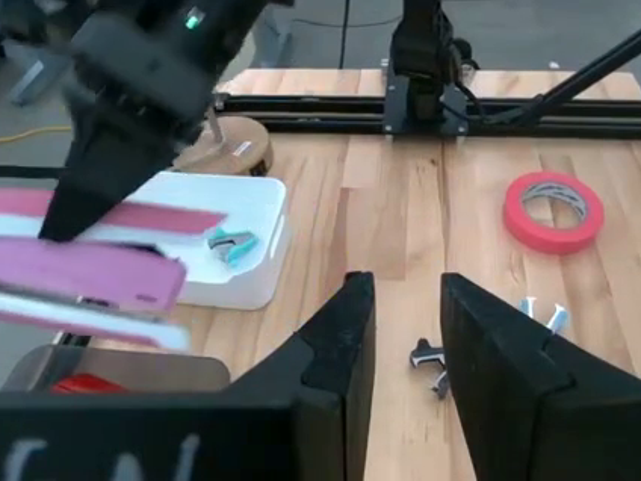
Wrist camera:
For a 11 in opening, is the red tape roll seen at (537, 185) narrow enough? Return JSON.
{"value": true}

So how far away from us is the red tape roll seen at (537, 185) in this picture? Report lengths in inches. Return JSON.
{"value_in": 25.1}

